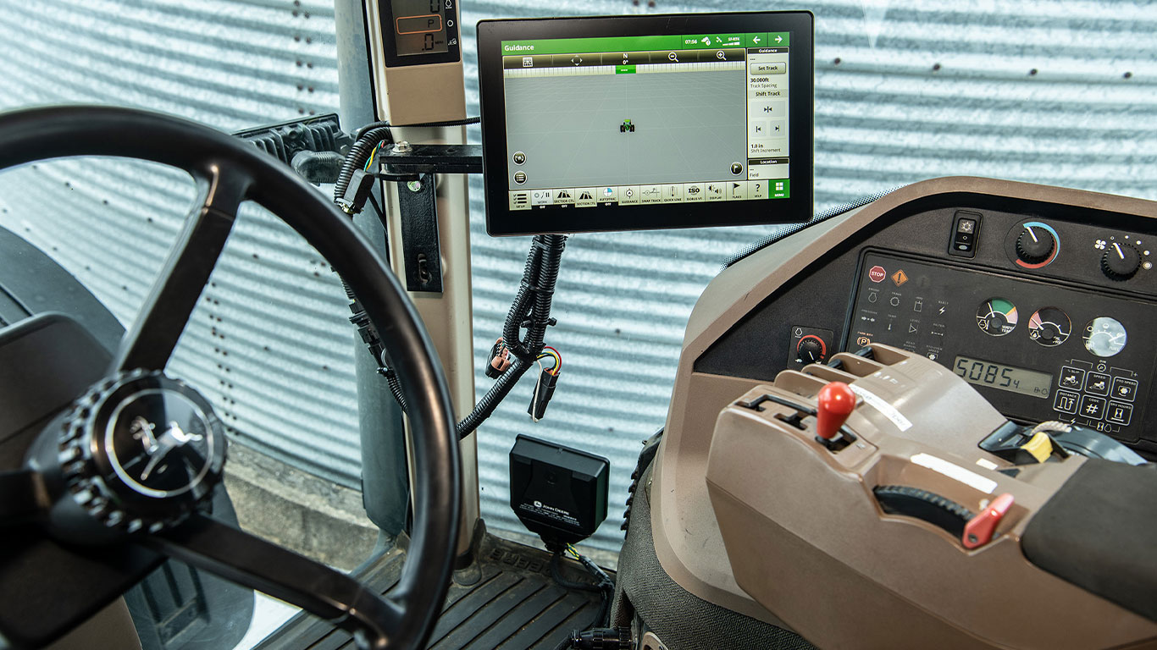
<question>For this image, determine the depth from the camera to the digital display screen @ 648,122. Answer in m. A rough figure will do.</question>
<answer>I'd say 0.83 meters.</answer>
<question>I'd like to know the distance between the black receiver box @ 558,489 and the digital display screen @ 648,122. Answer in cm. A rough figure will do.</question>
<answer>That's roughly 51 centimeters.</answer>
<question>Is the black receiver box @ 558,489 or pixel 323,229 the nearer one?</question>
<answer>The nearer one is pixel 323,229.</answer>
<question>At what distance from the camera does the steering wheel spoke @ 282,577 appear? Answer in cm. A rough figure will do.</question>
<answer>The camera is 49 centimeters from the steering wheel spoke @ 282,577.</answer>
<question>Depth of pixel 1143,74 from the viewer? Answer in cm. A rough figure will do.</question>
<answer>Close to 91 centimeters.</answer>
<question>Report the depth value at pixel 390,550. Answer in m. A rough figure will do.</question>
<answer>1.24 meters from the camera.</answer>
